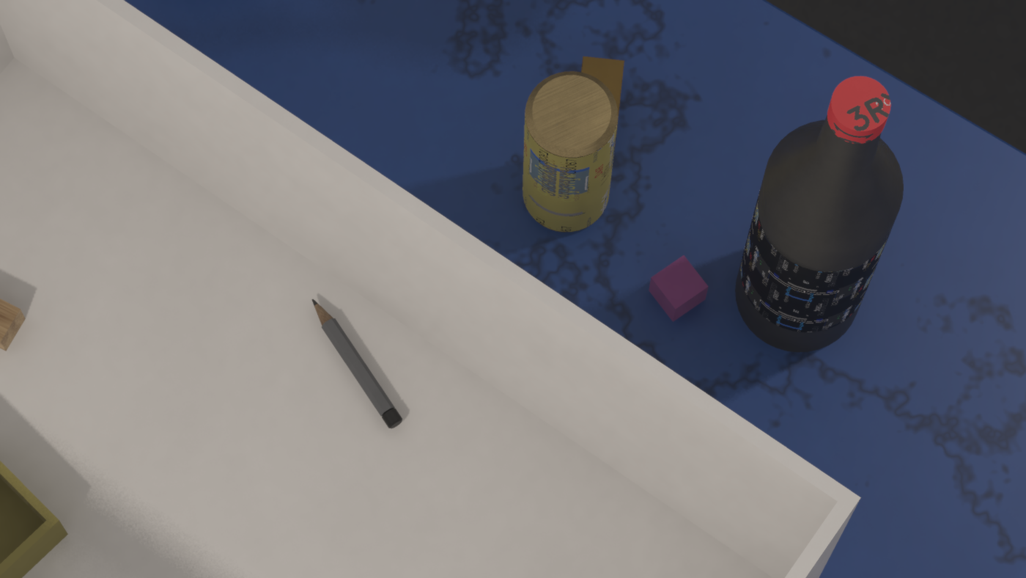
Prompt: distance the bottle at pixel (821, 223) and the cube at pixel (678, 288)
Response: 19 cm

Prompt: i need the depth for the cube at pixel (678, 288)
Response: 163 cm

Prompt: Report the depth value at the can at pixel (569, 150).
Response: 154 cm

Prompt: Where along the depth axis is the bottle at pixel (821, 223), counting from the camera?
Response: 146 cm

